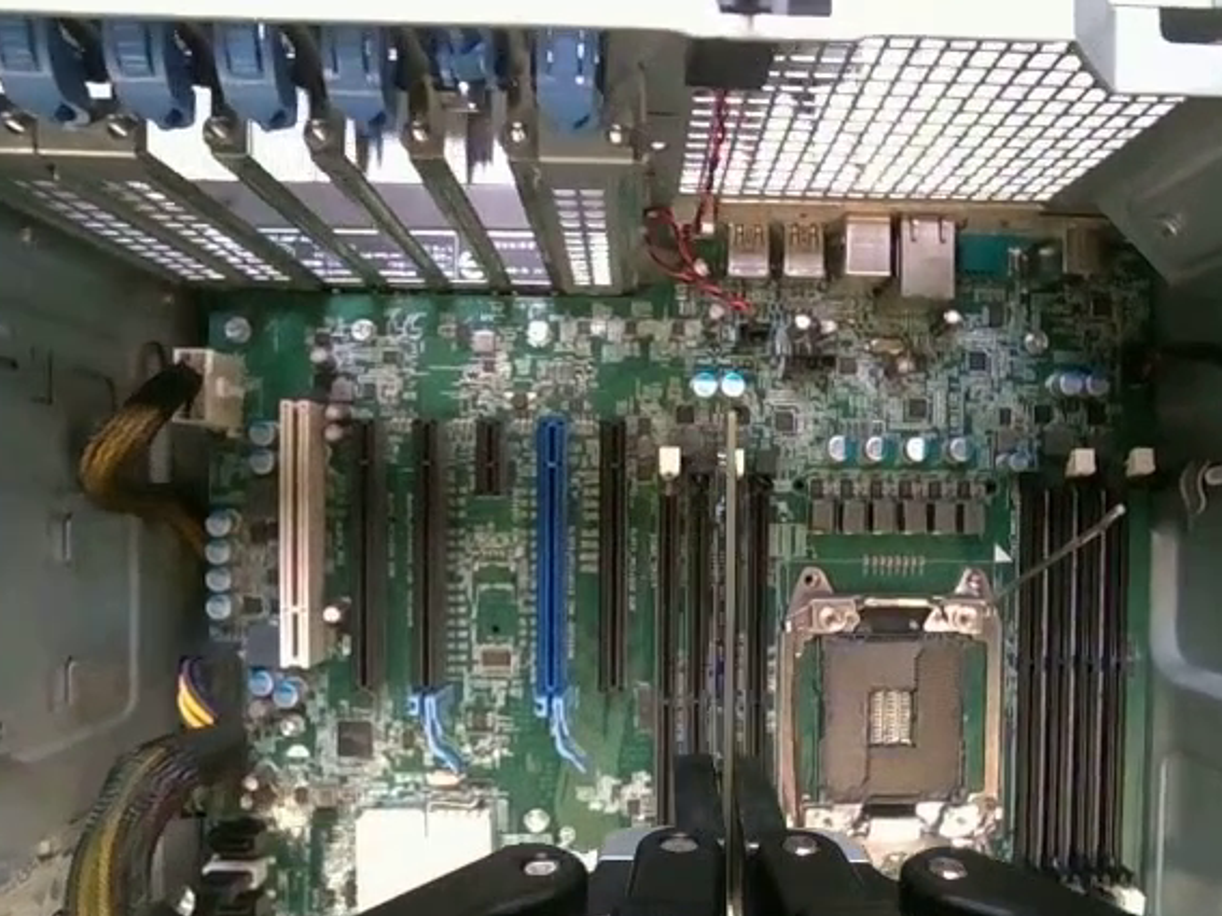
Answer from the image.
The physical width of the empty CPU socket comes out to 4.6 cm.
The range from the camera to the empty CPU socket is 29.0 cm.
